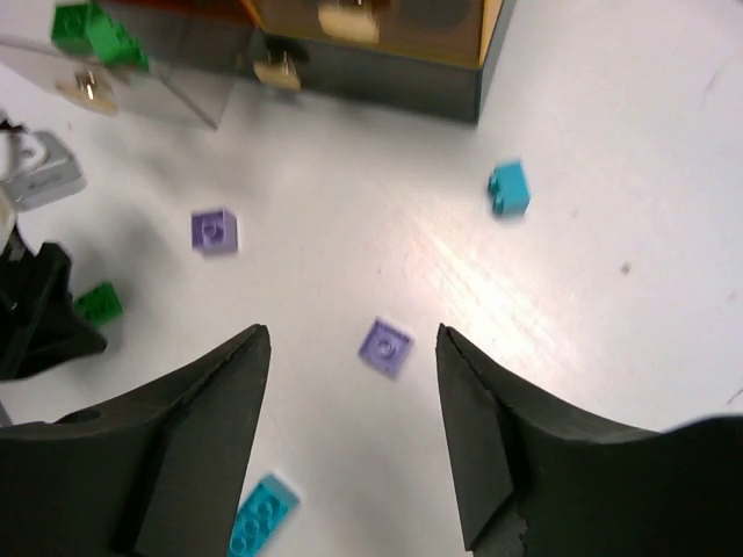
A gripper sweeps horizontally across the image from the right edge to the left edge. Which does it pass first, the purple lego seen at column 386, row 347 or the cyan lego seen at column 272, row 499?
the purple lego
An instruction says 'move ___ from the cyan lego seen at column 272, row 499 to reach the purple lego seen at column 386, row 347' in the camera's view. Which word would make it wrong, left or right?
left
